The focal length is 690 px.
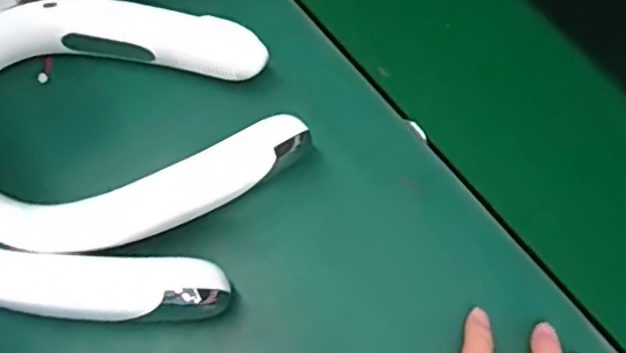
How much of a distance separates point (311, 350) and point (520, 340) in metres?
0.122

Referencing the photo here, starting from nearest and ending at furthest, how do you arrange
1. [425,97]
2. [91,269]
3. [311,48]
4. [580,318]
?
[91,269] → [580,318] → [311,48] → [425,97]

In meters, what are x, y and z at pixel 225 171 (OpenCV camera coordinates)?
(-0.049, -0.003, 0.390)

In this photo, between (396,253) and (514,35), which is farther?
(514,35)

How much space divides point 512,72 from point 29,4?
12.82 inches

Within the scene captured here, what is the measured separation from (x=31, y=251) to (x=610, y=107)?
37.7 cm

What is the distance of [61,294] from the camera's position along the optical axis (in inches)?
14.72

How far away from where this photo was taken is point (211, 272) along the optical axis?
0.380 meters

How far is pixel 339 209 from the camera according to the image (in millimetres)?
447

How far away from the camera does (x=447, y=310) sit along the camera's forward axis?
16.36 inches

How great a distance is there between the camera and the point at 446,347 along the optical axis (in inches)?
15.93

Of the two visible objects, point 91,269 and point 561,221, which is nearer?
point 91,269

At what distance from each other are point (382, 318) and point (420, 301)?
0.025 metres

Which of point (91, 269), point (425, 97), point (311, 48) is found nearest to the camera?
point (91, 269)

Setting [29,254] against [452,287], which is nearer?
[29,254]

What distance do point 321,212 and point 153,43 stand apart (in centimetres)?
15.1

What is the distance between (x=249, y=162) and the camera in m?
0.393

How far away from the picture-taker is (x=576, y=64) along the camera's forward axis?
47.5 centimetres

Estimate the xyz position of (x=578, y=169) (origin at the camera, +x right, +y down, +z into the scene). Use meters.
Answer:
(0.187, -0.005, 0.480)

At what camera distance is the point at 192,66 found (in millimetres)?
445

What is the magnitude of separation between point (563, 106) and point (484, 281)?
0.478 feet

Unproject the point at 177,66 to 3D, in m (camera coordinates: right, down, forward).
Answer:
(-0.088, -0.071, 0.449)

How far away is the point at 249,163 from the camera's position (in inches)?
15.44
